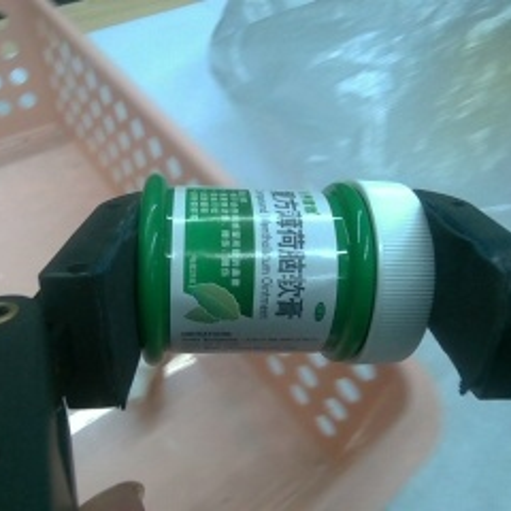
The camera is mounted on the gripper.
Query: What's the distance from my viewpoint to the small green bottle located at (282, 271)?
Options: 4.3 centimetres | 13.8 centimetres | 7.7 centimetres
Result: 7.7 centimetres
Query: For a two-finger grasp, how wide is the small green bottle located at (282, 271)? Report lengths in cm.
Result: 2.9 centimetres
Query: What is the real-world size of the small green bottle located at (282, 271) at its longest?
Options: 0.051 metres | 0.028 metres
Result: 0.051 metres
